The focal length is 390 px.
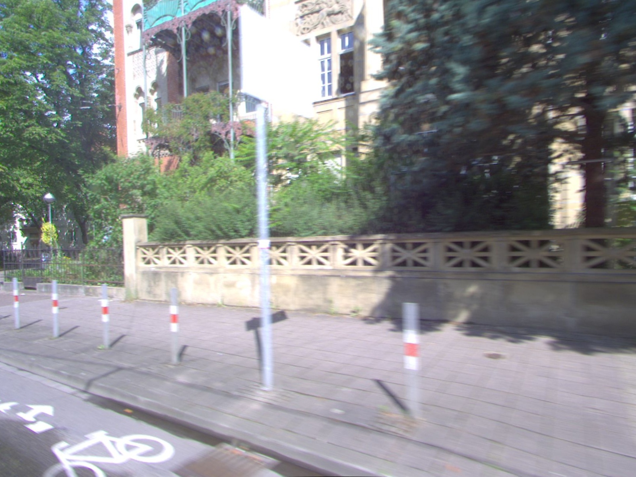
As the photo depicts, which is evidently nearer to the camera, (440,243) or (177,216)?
(440,243)

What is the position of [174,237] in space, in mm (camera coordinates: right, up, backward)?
(-3332, 30, -9250)

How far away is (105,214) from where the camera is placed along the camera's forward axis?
1104 cm

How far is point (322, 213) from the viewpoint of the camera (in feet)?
26.7

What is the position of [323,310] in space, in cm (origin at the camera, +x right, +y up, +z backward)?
(11, -127, -718)

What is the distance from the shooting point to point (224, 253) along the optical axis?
846 cm

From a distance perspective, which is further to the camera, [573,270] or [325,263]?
[325,263]

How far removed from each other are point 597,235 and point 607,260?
1.15 ft

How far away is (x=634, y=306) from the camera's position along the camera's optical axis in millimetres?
4855

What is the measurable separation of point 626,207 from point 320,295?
27.2ft

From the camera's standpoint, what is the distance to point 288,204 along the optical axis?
26.5ft

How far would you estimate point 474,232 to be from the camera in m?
6.10

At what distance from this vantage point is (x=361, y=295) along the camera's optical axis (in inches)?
267

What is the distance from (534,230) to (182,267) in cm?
720

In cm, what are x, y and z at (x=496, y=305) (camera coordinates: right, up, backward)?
(265, -95, -566)

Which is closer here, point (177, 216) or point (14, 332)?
point (14, 332)

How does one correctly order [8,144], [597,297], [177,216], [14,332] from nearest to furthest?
[597,297] → [14,332] → [177,216] → [8,144]

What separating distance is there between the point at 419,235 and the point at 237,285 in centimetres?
400

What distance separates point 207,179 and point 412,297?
9.25 m

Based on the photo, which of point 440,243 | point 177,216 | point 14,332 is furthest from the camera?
point 177,216

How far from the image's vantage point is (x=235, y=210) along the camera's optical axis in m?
8.94

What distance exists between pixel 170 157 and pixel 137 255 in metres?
8.99

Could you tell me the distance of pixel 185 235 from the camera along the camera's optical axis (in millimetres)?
8991
